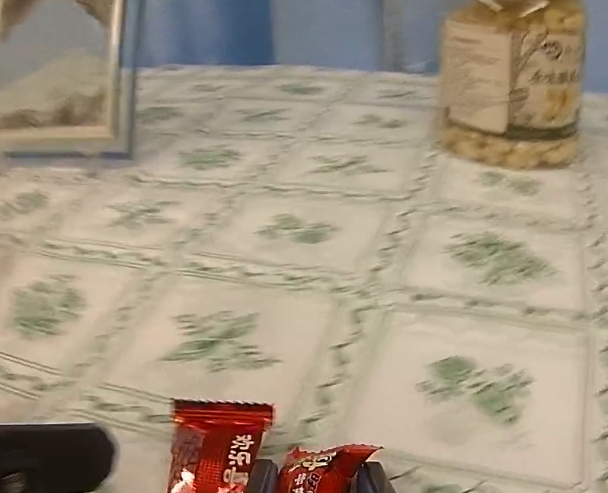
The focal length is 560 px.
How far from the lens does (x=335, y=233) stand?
0.933ft

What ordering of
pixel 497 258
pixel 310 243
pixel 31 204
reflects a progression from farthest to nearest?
1. pixel 31 204
2. pixel 310 243
3. pixel 497 258

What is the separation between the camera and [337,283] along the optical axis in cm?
25.0

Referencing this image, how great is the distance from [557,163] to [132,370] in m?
0.286

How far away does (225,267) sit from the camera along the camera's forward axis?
268 mm

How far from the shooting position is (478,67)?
1.084 feet

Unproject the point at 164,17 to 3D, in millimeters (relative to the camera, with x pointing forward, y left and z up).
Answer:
(687, 178, 303)

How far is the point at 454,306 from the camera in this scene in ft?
0.752

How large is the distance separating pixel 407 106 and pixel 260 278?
10.38 inches

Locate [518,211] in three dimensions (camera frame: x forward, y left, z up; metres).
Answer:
(0.294, -0.115, 0.021)

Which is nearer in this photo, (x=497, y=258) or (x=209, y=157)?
(x=497, y=258)

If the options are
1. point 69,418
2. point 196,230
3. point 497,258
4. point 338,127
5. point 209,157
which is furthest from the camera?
point 338,127

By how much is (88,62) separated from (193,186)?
0.453ft

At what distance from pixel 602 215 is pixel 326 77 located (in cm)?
34.5

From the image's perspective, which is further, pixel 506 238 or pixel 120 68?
pixel 120 68

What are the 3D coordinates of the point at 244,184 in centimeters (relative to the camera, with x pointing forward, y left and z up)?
(34.6, 3.6, 3.8)

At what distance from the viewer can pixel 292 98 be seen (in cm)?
49.9

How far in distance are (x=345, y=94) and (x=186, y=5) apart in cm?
31.2

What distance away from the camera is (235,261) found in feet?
0.890

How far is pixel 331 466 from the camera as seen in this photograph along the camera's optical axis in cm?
12.8

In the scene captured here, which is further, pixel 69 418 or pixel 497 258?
pixel 497 258

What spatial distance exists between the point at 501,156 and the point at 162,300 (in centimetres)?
22.6

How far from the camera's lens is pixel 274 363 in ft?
0.692
